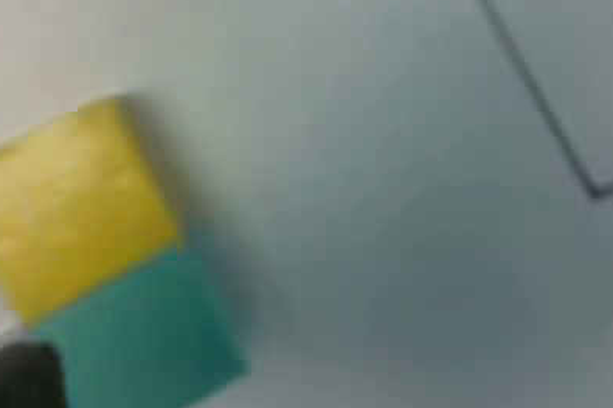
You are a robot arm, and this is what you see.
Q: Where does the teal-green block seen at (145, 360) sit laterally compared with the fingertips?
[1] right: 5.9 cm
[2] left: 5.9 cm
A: 2
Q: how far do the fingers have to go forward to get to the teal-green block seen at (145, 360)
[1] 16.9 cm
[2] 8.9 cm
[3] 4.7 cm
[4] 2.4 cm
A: 2
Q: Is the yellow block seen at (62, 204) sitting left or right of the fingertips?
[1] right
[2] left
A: 2
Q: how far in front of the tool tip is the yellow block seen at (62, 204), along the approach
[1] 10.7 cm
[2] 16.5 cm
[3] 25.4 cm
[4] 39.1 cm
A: 1
